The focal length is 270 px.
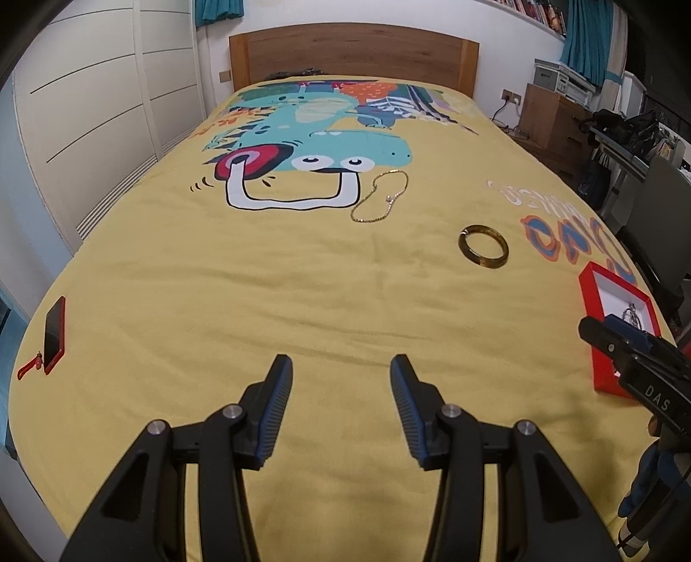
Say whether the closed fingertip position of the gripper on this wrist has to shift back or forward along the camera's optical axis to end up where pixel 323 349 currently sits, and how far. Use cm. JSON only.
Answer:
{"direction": "forward", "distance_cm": 11.5}

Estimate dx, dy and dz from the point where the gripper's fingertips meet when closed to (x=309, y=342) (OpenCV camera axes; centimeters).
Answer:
(-3.1, 1.4, 12.0)

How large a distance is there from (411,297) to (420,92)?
1250 millimetres

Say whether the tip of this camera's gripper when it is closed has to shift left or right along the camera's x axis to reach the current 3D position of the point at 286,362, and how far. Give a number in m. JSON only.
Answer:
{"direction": "left", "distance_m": 0.024}

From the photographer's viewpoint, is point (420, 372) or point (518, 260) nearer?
point (420, 372)

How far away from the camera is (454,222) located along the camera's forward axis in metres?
0.36

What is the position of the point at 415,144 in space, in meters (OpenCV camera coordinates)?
(0.190, -0.382, 0.594)

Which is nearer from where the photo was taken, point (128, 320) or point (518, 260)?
point (128, 320)

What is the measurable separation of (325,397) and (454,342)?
5.40 inches

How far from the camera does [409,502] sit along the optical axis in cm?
15.8

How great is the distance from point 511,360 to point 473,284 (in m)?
0.10

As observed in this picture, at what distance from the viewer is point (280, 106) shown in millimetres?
904

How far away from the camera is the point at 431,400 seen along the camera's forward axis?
83 millimetres

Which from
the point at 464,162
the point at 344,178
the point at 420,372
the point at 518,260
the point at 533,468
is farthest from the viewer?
the point at 464,162

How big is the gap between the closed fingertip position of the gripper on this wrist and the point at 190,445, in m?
0.08

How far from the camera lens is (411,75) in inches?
46.55

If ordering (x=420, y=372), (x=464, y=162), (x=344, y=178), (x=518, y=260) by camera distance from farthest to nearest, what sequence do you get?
(x=464, y=162)
(x=344, y=178)
(x=518, y=260)
(x=420, y=372)

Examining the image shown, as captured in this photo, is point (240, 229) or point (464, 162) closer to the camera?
point (240, 229)

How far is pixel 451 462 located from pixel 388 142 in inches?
26.79

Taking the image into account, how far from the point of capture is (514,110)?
1.28 metres

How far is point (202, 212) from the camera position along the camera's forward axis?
402 mm

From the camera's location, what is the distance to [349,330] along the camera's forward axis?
258mm

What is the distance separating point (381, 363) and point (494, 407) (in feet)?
0.39

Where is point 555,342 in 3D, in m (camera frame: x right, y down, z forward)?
(0.252, 0.060, 0.235)

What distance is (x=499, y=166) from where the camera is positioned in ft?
1.82

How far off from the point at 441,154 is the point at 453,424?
65.2 centimetres

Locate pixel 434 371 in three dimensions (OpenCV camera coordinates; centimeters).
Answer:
(8.6, 7.4, 22.8)
